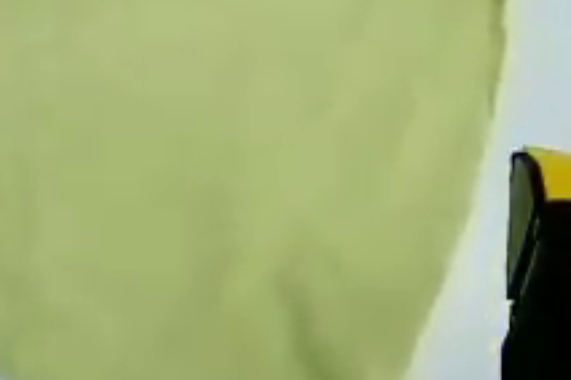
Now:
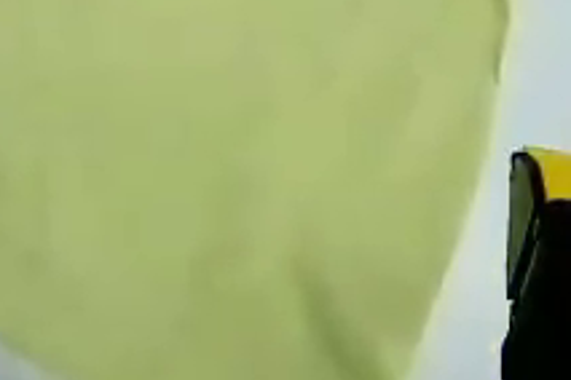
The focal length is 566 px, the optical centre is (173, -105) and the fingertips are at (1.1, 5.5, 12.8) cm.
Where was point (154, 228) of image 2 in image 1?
[141, 249]
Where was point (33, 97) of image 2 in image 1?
[24, 115]
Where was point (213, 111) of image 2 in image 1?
[204, 133]
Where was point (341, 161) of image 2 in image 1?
[332, 188]
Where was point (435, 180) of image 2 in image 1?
[427, 209]
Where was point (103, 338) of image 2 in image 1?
[87, 357]
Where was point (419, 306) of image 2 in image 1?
[408, 335]
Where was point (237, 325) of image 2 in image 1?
[222, 347]
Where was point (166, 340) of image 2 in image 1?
[150, 360]
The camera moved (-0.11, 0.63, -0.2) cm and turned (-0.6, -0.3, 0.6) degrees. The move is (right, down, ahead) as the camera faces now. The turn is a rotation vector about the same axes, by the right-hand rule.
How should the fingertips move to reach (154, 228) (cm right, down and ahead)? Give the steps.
Match in image 1: (141, 249)
Lens distortion: too large to triangulate
Depth by eye: about 17.2 cm
Right of the camera: about -0.7 cm
Down from the camera: about 11.6 cm
From the fingertips = (right, down, depth) - fingertips = (-0.7, 11.6, 17.2) - (1.1, 5.5, 12.8) = (-1.8, 6.1, 4.4) cm
Between the fingers? no
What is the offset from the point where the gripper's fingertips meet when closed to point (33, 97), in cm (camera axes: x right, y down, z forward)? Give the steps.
Match in image 1: (24, 115)
Lens distortion: too large to triangulate
Depth by eye: about 22.0 cm
Right of the camera: about -5.8 cm
Down from the camera: about 8.5 cm
From the fingertips = (right, down, depth) - fingertips = (-5.8, 8.5, 22.0) - (1.1, 5.5, 12.8) = (-6.9, 3.0, 9.2) cm
Between the fingers? no
